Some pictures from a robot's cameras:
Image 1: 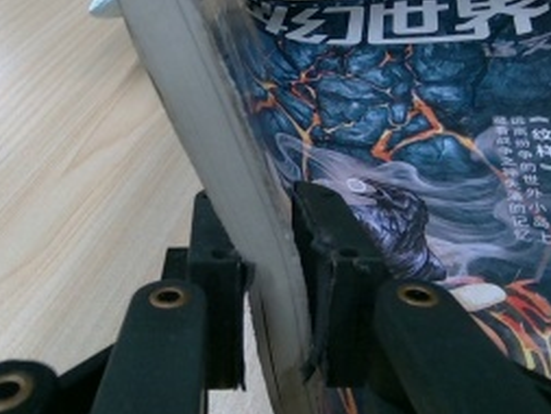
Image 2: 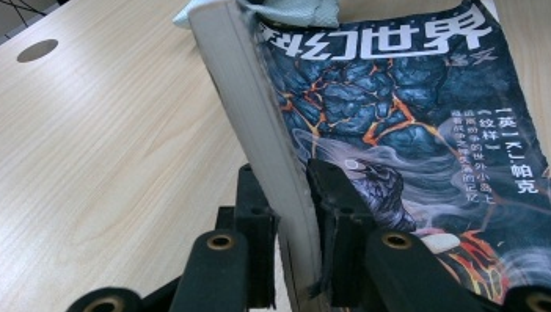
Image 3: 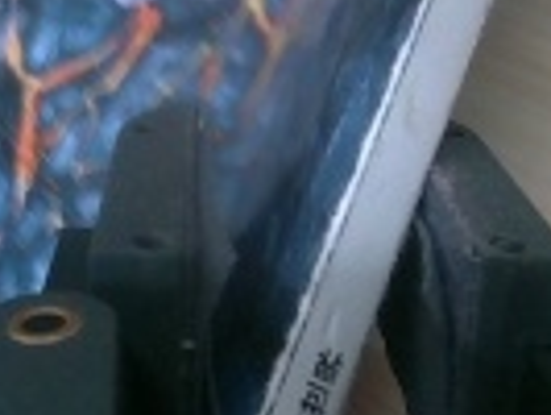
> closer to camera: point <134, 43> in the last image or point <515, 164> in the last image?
point <515, 164> in the last image
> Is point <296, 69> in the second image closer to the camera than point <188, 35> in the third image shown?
No
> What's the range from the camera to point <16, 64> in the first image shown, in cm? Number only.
29.4
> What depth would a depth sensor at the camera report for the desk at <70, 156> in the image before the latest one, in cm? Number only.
24.3
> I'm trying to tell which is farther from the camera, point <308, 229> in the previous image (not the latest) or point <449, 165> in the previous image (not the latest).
point <449, 165> in the previous image (not the latest)
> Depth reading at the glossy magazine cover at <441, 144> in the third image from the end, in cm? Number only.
19.9
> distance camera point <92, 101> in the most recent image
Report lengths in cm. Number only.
17.8
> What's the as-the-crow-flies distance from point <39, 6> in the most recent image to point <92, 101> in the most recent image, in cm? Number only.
3.1
